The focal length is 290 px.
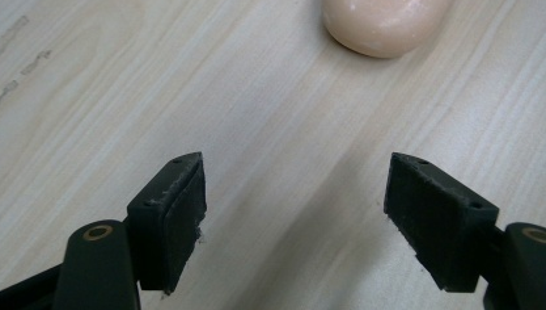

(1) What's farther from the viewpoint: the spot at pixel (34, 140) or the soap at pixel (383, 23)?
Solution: spot at pixel (34, 140)
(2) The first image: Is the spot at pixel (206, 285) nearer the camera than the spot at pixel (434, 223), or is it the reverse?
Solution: spot at pixel (434, 223)
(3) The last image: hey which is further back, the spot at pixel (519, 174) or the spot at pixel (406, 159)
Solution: spot at pixel (519, 174)
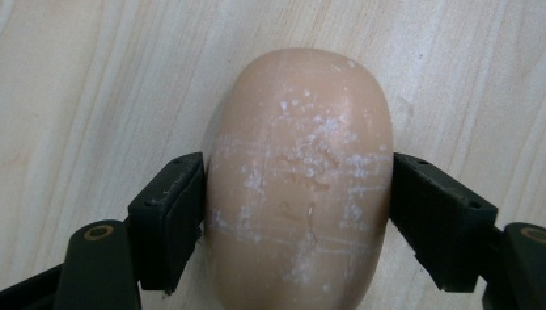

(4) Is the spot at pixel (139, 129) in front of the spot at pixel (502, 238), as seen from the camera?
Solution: Nope
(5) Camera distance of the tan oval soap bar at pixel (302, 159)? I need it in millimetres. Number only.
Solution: 74
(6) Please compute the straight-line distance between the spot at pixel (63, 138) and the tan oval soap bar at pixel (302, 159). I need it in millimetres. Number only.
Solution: 94
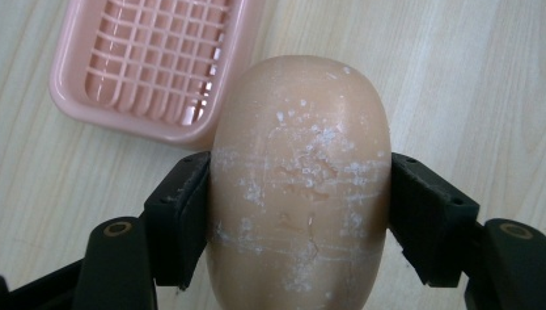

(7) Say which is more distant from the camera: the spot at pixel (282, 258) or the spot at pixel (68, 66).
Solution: spot at pixel (68, 66)
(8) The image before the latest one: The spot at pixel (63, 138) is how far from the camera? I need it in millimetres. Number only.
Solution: 108
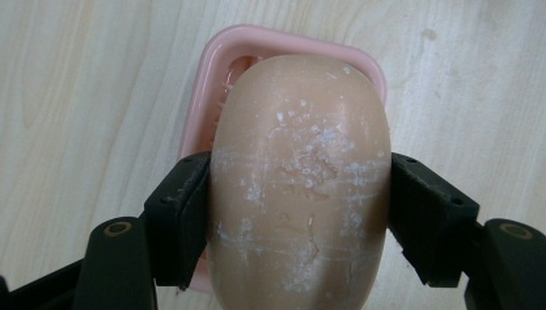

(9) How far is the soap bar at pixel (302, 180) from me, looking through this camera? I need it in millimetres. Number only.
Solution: 75
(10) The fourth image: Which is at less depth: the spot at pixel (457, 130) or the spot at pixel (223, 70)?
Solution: spot at pixel (223, 70)
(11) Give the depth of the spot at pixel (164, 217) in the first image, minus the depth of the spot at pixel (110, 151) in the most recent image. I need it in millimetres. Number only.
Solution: -97
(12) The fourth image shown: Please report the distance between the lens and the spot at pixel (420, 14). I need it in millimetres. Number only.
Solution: 157
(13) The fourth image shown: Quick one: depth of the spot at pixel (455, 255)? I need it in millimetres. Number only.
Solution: 69
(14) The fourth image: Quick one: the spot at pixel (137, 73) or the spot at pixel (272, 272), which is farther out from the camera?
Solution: spot at pixel (137, 73)
